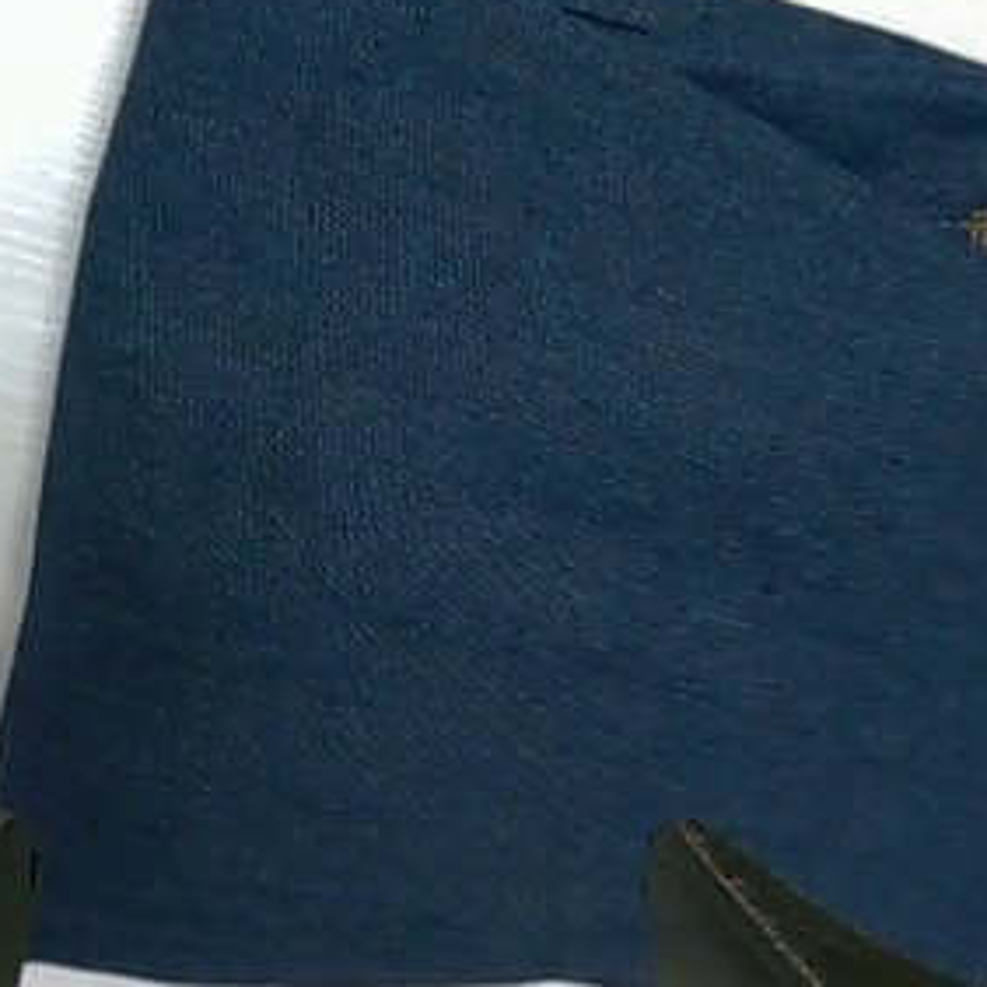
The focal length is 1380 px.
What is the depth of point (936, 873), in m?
0.398
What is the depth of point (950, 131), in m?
0.303
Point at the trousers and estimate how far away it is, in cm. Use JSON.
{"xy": [635, 397], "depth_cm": 31.1}
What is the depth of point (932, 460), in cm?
33.4
